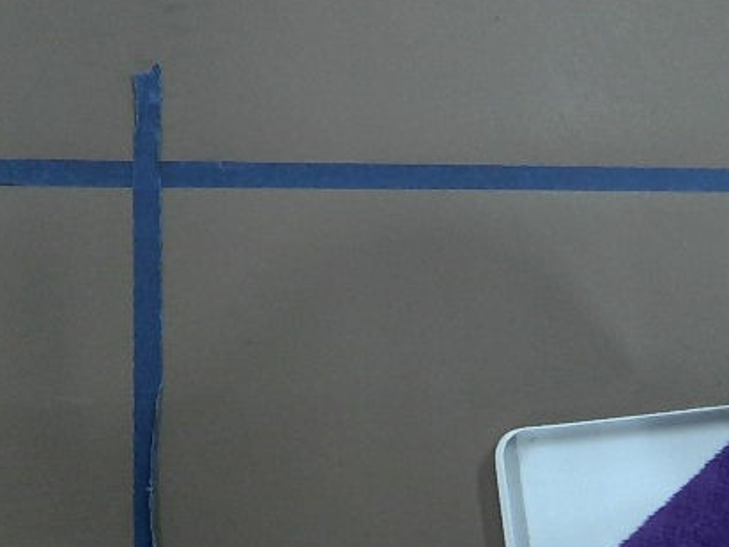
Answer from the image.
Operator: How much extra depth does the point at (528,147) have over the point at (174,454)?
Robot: That's about 4.4 centimetres.
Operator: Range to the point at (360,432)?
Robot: 29.3 centimetres, roughly.
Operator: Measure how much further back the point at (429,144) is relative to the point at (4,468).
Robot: 4.7 centimetres.
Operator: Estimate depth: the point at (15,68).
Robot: The point at (15,68) sits about 30.6 centimetres away.
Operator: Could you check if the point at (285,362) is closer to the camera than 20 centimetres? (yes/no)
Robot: no
